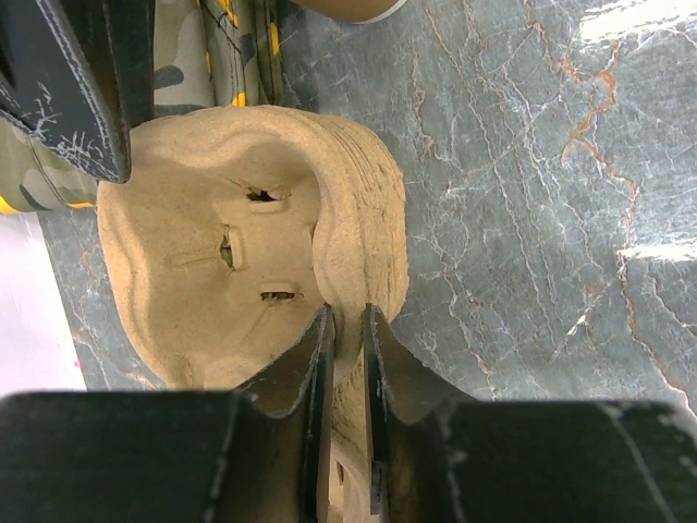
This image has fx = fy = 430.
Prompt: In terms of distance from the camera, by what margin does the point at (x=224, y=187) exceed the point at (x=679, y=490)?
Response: 5.7 inches, approximately.

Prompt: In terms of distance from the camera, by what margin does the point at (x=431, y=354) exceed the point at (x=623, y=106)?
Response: 2.3 inches, approximately.

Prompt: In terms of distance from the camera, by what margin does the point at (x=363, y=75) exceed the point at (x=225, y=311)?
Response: 1.5 inches, approximately.

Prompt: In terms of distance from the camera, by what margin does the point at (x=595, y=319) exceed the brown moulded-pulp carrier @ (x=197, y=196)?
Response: 1.3 inches, approximately.

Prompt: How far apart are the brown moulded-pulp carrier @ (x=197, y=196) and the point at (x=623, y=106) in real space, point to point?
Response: Best guess: 7.4 inches.

